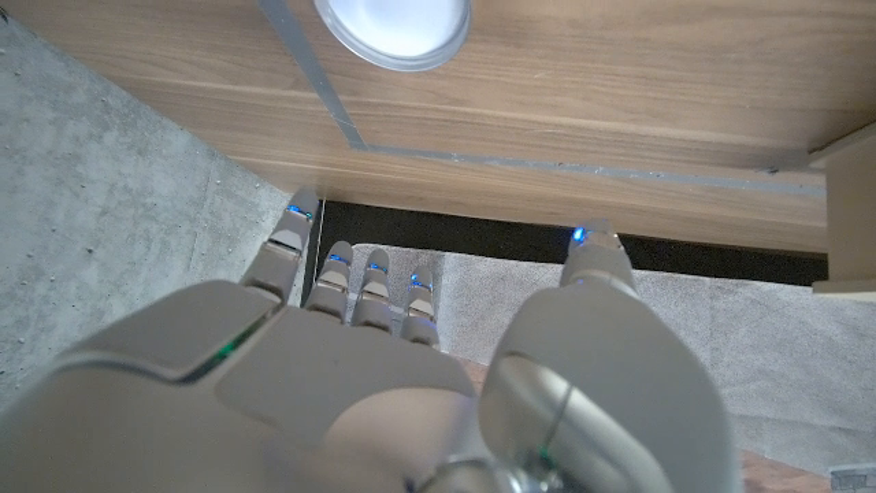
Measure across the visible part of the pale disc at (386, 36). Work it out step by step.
True size ≈ 7.9 cm
Endpoints: (334, 36), (466, 36)
Apparent size = 466 - 334 = 132 px
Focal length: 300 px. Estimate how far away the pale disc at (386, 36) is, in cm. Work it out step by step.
Distance = focal length · true size / apparent size = 300 · 7.9 / 132 = 18.0 cm
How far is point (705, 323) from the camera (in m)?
0.485
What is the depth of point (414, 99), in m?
0.252
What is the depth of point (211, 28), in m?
0.207
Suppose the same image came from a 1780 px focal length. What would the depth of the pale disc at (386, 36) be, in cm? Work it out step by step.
Distance = focal length · true size / apparent size = 1780 · 7.9 / 132 = 106.5 cm
